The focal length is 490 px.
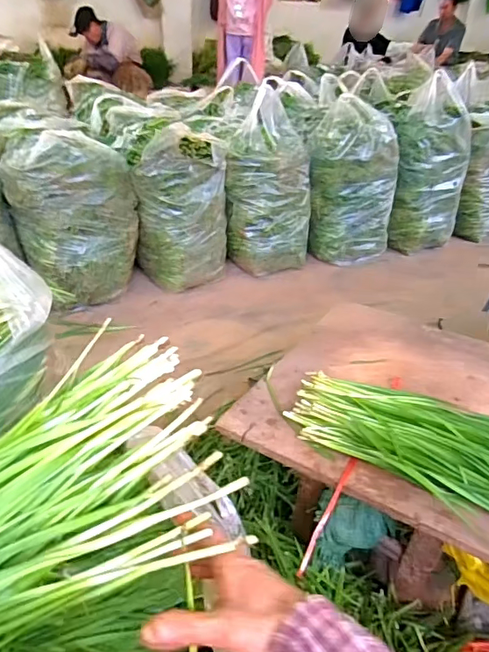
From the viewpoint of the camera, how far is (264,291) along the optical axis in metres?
1.680

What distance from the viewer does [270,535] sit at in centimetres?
71.2

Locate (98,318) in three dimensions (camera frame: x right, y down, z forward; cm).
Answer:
(-46.4, -2.4, 156.5)

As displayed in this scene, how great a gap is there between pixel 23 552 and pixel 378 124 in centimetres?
172.3

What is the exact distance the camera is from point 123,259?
1.541 metres

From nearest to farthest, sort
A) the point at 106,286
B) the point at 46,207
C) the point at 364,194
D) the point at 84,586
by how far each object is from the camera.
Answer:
the point at 84,586 → the point at 46,207 → the point at 106,286 → the point at 364,194

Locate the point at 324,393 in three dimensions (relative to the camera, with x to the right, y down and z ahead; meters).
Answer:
(0.102, 0.086, 0.624)

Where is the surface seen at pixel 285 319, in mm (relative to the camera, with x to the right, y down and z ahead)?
(129, -21, 1553)

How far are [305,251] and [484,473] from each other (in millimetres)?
1330

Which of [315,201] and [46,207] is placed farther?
[315,201]

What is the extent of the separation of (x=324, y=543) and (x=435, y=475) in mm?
228

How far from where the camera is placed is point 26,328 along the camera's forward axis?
655 millimetres

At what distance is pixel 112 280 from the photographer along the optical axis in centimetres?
153.7

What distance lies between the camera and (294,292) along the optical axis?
167.2 cm

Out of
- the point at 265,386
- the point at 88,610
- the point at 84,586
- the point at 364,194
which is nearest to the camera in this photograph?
the point at 84,586

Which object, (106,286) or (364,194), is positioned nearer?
(106,286)

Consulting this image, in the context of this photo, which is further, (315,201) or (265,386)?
(315,201)

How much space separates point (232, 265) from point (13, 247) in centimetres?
70.4

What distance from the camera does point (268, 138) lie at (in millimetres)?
1585

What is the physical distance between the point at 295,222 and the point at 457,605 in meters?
1.236

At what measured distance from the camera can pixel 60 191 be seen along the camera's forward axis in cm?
138.0

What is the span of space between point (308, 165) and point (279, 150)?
15.3 cm

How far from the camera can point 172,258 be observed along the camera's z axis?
1.571 metres
